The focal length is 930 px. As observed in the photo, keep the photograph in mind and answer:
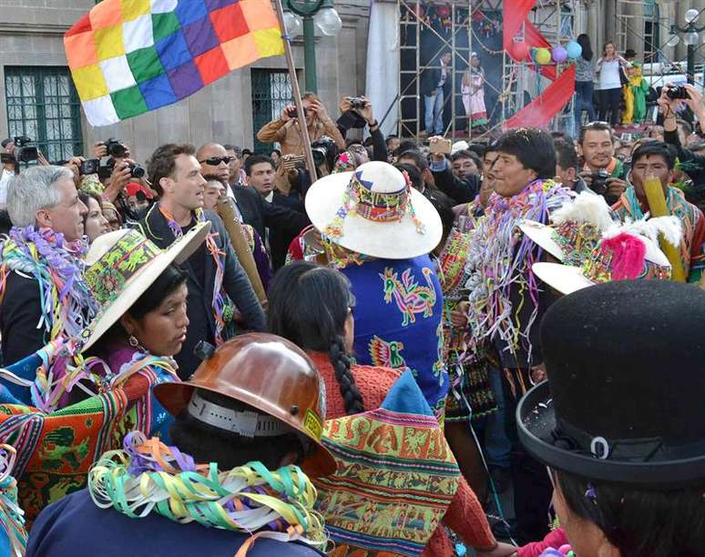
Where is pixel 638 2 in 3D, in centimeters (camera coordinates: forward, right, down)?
(2603, 800, -775)

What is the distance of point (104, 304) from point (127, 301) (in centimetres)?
19

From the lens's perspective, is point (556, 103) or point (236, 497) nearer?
point (236, 497)

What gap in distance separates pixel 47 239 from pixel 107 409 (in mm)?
1778

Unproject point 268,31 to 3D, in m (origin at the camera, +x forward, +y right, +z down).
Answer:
(6.29, -0.57, -1.67)

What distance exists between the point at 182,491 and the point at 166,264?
153cm

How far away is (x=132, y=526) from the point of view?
184cm

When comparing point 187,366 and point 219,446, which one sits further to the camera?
point 187,366

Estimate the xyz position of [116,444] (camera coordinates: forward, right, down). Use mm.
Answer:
(2891, -736, 517)

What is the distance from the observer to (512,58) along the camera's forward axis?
60.2 feet

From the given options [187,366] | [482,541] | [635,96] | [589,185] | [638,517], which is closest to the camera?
[638,517]

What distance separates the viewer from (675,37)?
1145 inches

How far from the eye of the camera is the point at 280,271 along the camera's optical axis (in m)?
3.15

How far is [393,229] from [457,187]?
3.85m

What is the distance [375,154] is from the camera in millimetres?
7418

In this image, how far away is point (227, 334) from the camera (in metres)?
5.21

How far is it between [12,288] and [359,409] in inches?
75.4

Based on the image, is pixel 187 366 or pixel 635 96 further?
pixel 635 96

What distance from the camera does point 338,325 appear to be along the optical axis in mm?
2980

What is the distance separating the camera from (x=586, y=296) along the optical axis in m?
1.66

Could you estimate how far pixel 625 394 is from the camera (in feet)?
5.09

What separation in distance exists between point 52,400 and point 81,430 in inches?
9.8

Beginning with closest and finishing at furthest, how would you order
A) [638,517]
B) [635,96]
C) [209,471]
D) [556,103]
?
[638,517] → [209,471] → [556,103] → [635,96]
